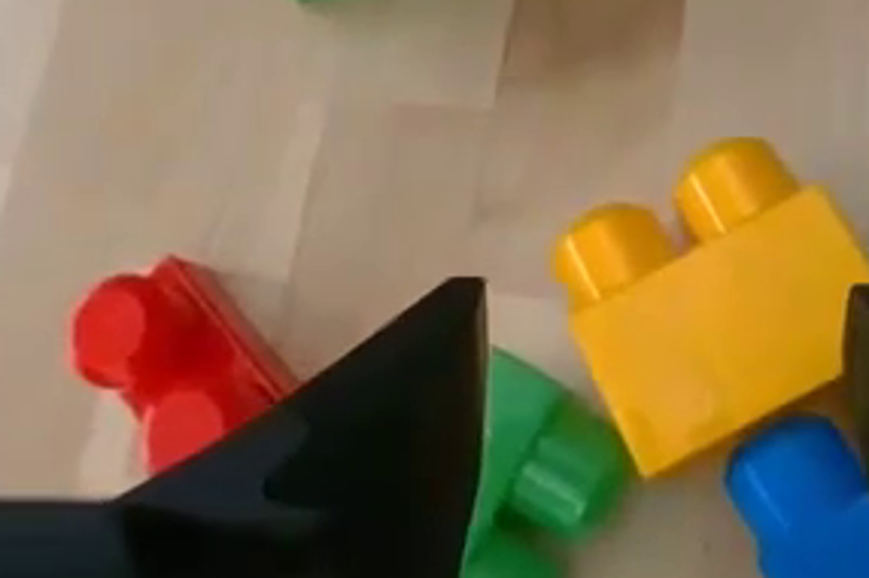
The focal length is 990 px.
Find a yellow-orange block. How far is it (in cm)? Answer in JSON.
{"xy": [709, 320], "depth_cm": 20.9}
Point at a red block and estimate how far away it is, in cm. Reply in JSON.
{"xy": [168, 348], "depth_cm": 22.6}
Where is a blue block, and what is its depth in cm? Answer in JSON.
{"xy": [797, 482], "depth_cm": 19.9}
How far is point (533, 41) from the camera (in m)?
0.270
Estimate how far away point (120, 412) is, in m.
0.258
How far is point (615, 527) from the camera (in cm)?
22.8
